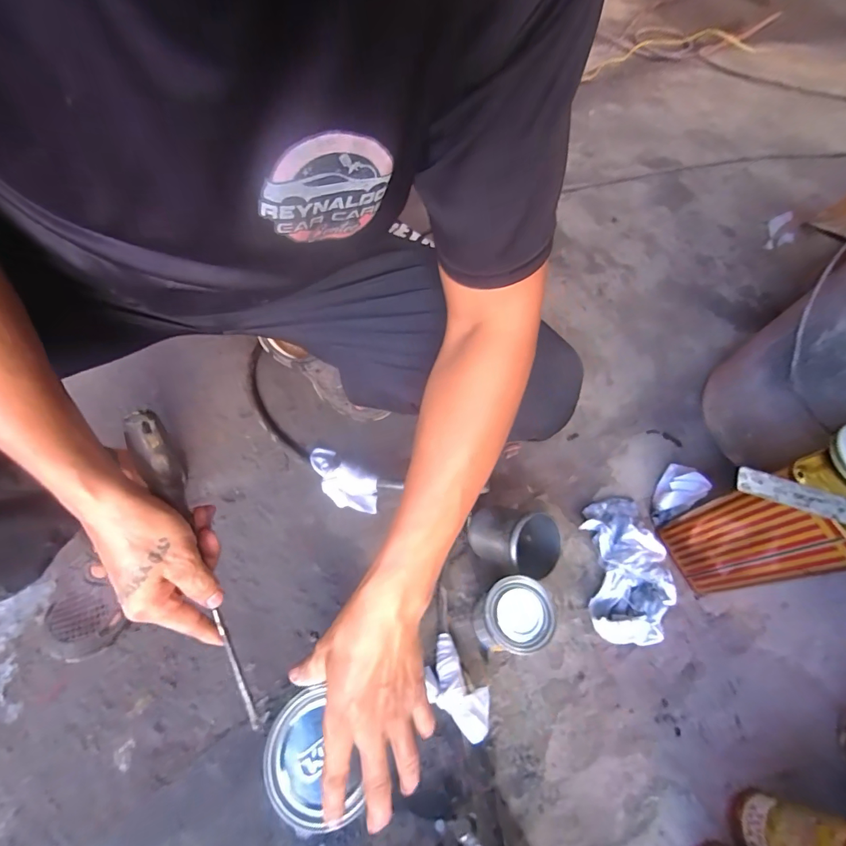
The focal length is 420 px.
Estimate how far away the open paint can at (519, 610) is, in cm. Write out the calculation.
Endpoints: (472, 616), (555, 616)
Real span ≈ 9.9 cm
Apparent span = 555 − 472 = 83 px
Depth = focal length × real span / apparent span = 420 × 9.9 / 83 = 50.1 cm
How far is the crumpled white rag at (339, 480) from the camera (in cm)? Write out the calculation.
Endpoints: (309, 462), (377, 502)
Real span ≈ 11.8 cm
Apparent span = √((377 − 309)² + (502 − 462)²) = 79 px
Depth = focal length × real span / apparent span = 420 × 11.8 / 79 = 62.7 cm
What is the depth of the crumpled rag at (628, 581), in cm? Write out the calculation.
Endpoints: (623, 498), (638, 646)
Real span ≈ 20.4 cm
Apparent span = √((638 − 623)² + (646 − 498)²) = 149 px
Depth = focal length × real span / apparent span = 420 × 20.4 / 149 = 57.5 cm
